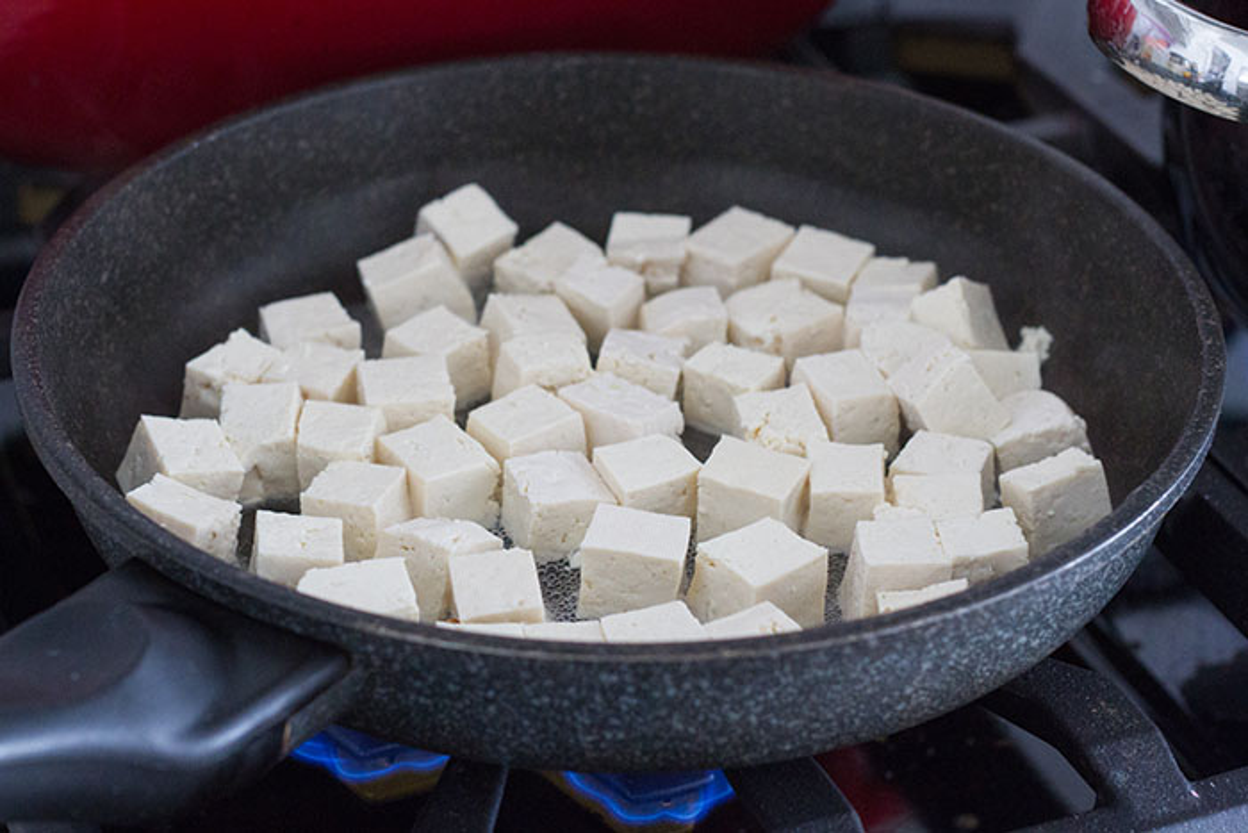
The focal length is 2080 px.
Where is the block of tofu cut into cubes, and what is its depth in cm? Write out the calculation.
Location: (760, 573)
Edge pixels: (694, 573), (826, 573)
Apparent size = 826 - 694 = 132 px
Physical size ≈ 2.8 cm
Distance from the camera = focal length × physical size / apparent size = 2080 × 2.8 / 132 = 44.1 cm
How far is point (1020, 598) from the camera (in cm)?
37.7
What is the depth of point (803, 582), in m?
0.44
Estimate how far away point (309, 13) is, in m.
0.53
